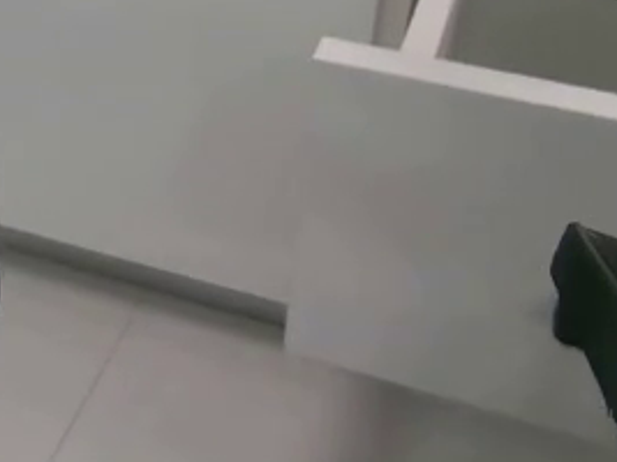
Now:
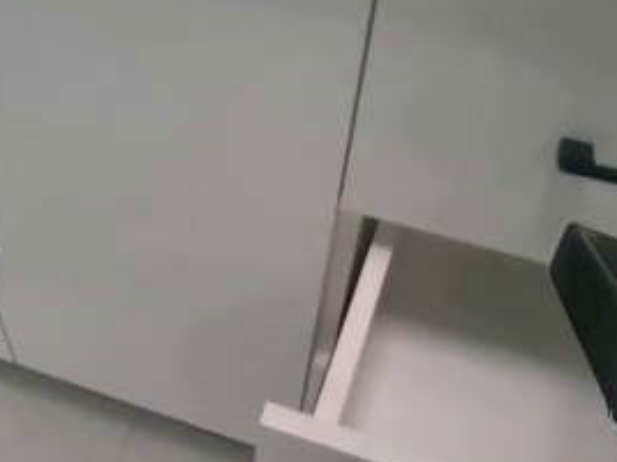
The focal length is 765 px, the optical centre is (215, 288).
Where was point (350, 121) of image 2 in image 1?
out of view
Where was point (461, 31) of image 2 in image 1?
out of view
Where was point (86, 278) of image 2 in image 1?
[65, 66]
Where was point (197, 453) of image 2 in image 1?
[216, 334]
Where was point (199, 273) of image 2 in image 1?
[207, 27]
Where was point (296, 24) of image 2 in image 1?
out of view
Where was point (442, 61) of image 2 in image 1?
out of view
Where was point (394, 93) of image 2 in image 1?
out of view
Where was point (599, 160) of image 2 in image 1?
out of view
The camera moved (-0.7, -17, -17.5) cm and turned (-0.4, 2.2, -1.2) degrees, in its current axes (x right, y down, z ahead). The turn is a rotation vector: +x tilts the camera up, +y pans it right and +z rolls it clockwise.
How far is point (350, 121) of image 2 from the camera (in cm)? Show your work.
Match in image 1: out of view, so can't triangulate
Depth ≈ 51.9 cm
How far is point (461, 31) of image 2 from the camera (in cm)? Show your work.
Match in image 1: out of view, so can't triangulate
Depth ≈ 44.3 cm
